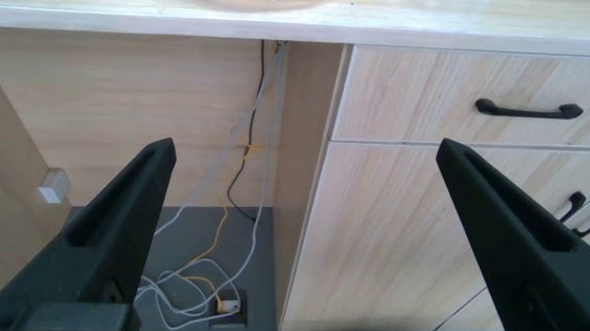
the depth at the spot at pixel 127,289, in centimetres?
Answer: 9.0 centimetres
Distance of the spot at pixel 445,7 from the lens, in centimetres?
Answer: 37.1 centimetres
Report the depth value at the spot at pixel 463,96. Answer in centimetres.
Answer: 42.3 centimetres
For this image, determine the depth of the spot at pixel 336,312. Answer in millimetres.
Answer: 835 millimetres
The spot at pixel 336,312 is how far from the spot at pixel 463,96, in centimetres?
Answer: 61.1 centimetres
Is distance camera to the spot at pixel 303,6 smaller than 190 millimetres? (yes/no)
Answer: No
